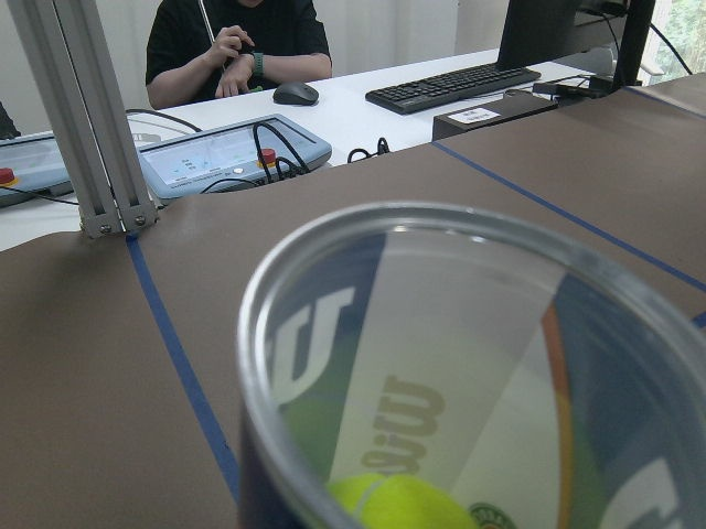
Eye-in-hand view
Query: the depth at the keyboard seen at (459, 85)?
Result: It's 119.5 centimetres away.
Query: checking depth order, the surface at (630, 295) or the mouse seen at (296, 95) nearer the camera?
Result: The surface at (630, 295) is closest.
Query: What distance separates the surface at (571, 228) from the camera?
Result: It's about 50.5 centimetres away.
